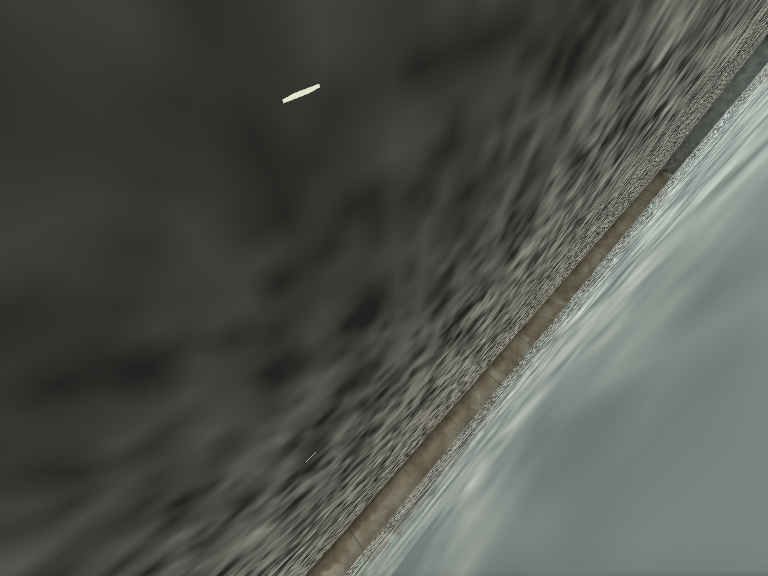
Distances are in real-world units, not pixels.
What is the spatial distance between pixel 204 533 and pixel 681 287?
300 mm

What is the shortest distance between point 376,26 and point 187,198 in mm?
71

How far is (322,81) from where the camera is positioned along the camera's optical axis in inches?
3.18

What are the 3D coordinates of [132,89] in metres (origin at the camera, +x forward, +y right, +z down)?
(0.056, -0.049, -0.039)

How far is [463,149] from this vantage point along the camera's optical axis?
0.495 ft

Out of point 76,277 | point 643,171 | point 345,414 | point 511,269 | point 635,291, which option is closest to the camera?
point 76,277

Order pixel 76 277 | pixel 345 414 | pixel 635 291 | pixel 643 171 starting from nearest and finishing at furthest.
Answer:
1. pixel 76 277
2. pixel 635 291
3. pixel 345 414
4. pixel 643 171

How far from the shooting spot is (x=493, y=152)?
0.577 feet

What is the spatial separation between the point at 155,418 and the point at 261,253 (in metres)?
0.077

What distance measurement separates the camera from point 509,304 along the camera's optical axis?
0.653m

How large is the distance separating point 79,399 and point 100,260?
0.048 metres

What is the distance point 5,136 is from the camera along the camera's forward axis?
49 millimetres

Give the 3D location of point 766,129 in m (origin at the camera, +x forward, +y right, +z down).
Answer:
(0.133, 0.176, -0.073)

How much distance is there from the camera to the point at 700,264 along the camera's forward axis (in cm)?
7.4

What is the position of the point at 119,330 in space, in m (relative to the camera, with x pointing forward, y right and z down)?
(0.082, -0.075, 0.012)

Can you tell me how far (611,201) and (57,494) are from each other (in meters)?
1.257

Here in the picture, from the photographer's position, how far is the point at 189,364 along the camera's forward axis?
0.349 feet

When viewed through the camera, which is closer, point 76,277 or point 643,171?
point 76,277

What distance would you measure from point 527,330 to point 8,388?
72.82 inches

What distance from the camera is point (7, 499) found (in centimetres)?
8.7

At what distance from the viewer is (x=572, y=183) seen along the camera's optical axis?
38.0 cm

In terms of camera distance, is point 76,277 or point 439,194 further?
point 439,194

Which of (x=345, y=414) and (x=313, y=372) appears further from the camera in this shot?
(x=345, y=414)
